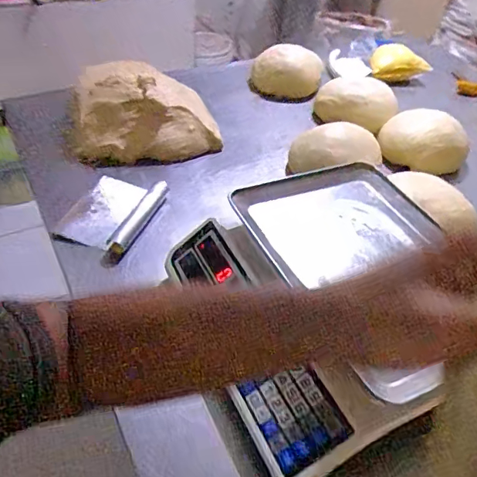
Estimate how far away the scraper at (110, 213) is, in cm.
72.7
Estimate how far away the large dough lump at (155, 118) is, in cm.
87.4
